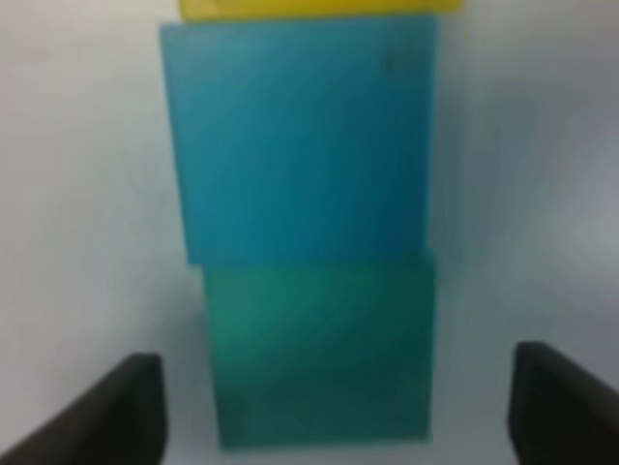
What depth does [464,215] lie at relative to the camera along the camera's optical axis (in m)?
0.141

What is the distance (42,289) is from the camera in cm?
13.8

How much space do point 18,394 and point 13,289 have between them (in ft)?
0.093

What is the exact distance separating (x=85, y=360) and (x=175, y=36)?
3.58 inches

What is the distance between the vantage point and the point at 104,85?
0.409 ft

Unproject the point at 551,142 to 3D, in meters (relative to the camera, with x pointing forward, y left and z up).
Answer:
(0.136, -0.055, 0.021)

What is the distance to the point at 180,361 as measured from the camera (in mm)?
147

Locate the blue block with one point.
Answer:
(301, 136)

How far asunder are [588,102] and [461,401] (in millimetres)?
81

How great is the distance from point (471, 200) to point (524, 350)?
4.1cm

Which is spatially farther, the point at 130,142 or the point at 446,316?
the point at 446,316

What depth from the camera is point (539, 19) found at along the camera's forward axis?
12.6 cm

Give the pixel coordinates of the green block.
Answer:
(319, 350)

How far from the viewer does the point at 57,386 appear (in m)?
0.147

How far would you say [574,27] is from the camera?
0.418ft

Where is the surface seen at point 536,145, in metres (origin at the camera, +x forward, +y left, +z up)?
(0.136, -0.051, 0.020)

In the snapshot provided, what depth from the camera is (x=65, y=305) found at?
0.459 feet
